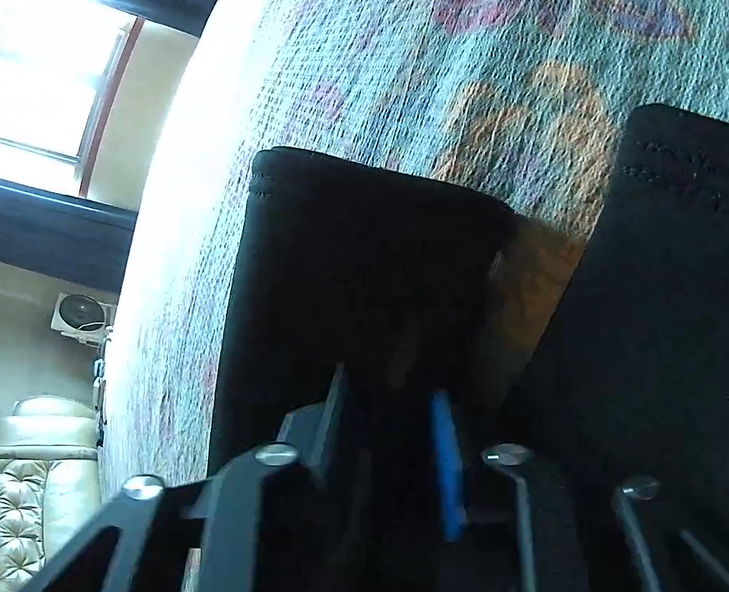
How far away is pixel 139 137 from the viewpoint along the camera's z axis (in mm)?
2727

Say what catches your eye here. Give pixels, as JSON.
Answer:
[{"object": "cream tufted sofa", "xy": [30, 500]}]

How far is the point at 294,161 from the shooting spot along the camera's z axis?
11.1 cm

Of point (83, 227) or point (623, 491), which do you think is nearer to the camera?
point (623, 491)

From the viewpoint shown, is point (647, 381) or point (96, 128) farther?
point (96, 128)

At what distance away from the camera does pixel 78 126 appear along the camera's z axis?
2.524 meters

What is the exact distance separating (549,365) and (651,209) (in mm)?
47

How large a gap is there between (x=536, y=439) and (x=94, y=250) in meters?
3.385

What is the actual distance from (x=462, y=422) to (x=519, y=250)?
58mm

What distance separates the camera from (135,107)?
2609mm

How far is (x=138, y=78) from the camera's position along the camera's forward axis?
2.514 metres

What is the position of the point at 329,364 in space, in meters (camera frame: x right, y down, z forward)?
(-0.010, 0.019, 0.123)

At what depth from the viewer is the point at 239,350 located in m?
0.120

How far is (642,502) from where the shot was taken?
0.061 metres

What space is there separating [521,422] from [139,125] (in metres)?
3.283

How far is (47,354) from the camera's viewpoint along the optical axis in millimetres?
2329

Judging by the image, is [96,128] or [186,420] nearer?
[186,420]

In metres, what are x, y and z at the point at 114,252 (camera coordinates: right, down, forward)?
(-1.847, -0.285, 2.890)
